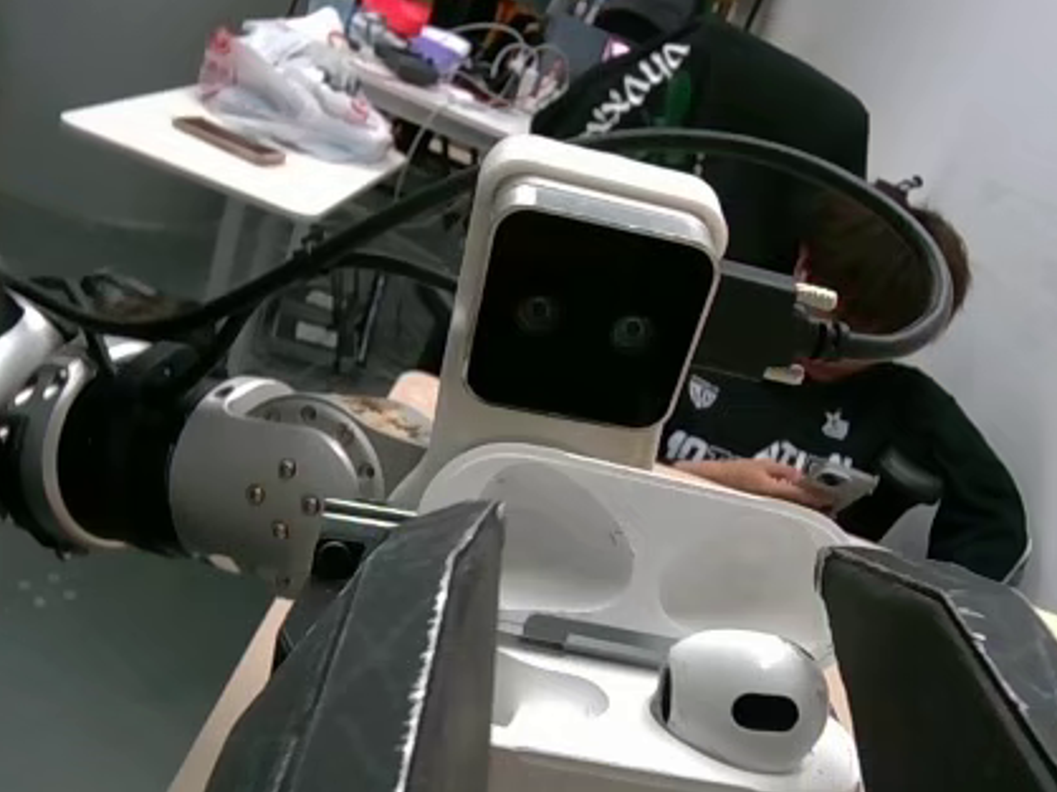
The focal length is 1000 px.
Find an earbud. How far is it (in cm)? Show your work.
Position in the image: (742, 694)
Edge pixels: (667, 667), (823, 726)
Size in the image = sqrt((823 - 667)**2 + (726 - 667)**2) = 167 px
True size ~ 1.9 cm
Depth = focal length * true size / size in the image = 1000 * 1.9 / 167 = 11.4 cm
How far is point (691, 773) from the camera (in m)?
0.110
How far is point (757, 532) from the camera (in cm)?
15.8
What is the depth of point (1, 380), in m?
0.276
